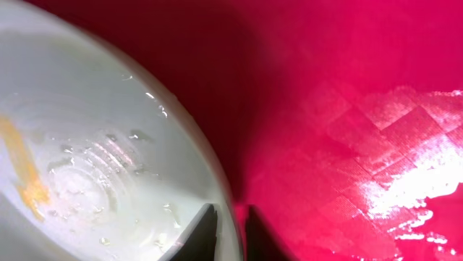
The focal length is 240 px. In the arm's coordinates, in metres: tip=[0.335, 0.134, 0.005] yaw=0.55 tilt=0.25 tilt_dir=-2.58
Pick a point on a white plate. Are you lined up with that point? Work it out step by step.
White plate: pixel (127, 165)
Going straight down, the gripper lands at: (233, 202)
Error right in the picture ≈ -0.047 m
Error up in the picture ≈ 0.013 m
Picture right, in the arm's axes = (cos(yaw), sin(yaw)) = (cos(0.55), sin(0.55)) = (0.853, 0.523)
Picture up, in the arm's axes = (-sin(yaw), cos(yaw)) = (-0.523, 0.853)
Move = error right × picture right + error up × picture up = -0.047 × (0.853, 0.523) + 0.013 × (-0.523, 0.853) = (-0.047, -0.013) m
Goal = tip + move = (0.335, 0.134) + (-0.047, -0.013) = (0.288, 0.121) m
Length of the move = √((-0.047)² + (-0.013)²) = 0.049 m
Lined up (within 0.02 m)? 0.049 ≥ 0.02, so no
